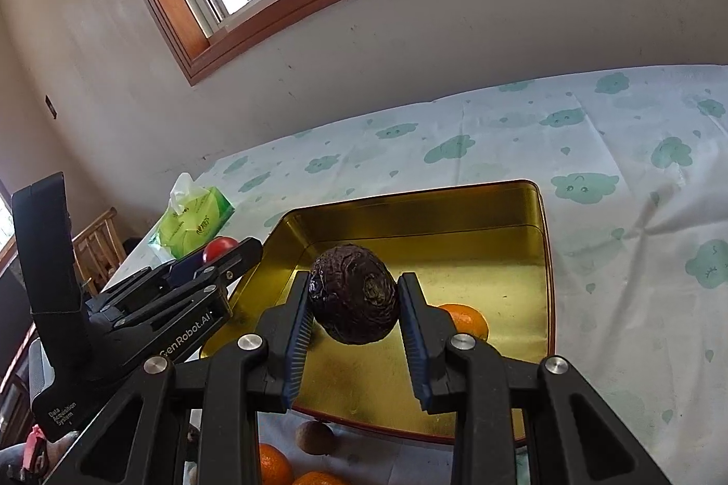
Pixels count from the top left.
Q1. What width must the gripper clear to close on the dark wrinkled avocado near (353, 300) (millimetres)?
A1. 37 millimetres.

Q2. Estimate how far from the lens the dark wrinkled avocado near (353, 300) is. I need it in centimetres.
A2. 10.1 centimetres.

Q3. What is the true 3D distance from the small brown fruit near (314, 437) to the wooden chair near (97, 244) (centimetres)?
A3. 142.6 centimetres.

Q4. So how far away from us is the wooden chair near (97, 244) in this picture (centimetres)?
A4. 105.5 centimetres.

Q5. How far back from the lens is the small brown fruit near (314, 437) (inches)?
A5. 6.1 inches.

